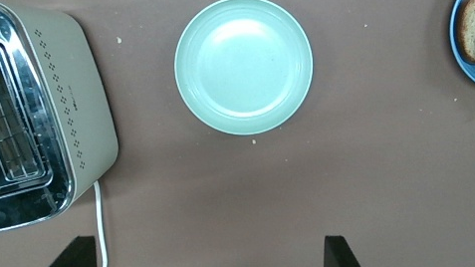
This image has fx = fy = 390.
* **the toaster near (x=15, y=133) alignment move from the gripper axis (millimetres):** 235 to the left and 1 up
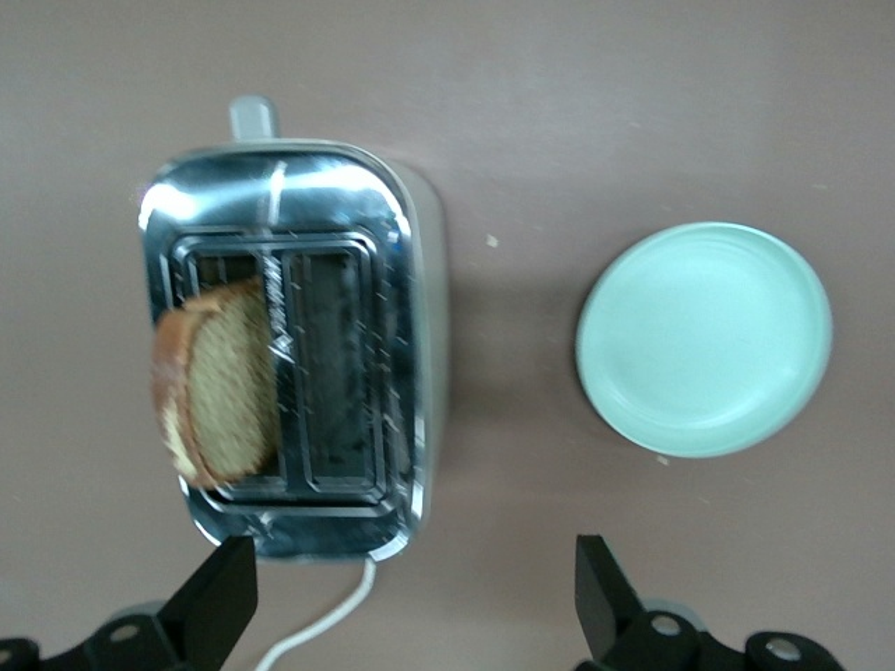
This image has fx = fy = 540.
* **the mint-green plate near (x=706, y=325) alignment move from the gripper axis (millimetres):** 225 to the right and 50 up
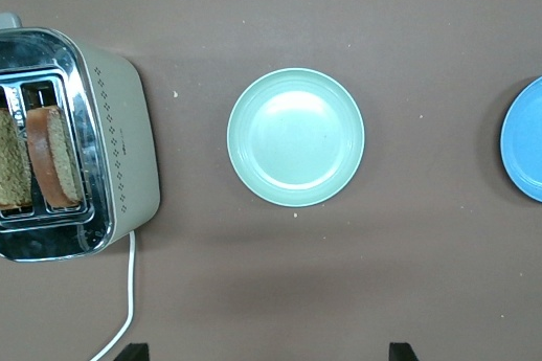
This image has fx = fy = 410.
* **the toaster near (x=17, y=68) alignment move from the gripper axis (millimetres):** 279 to the left and 173 up
